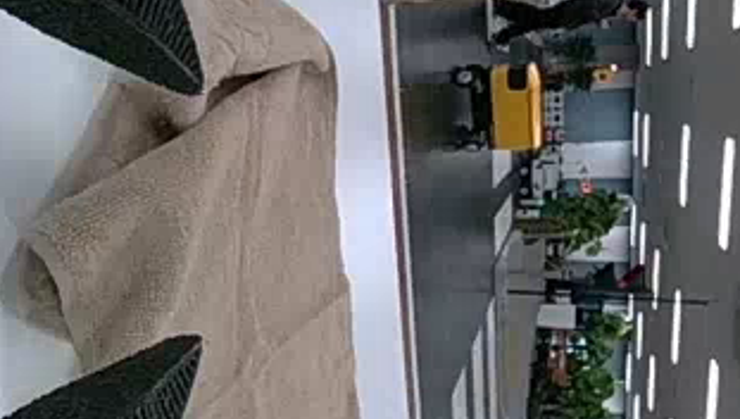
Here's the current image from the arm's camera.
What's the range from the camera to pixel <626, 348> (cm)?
1120.5 cm.
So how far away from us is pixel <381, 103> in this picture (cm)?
64.7 cm.
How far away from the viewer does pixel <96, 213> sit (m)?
0.267 m.
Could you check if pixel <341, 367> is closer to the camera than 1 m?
Yep.
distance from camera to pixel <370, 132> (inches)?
24.3 in.
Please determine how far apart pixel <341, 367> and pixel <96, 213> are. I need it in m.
0.330 m.
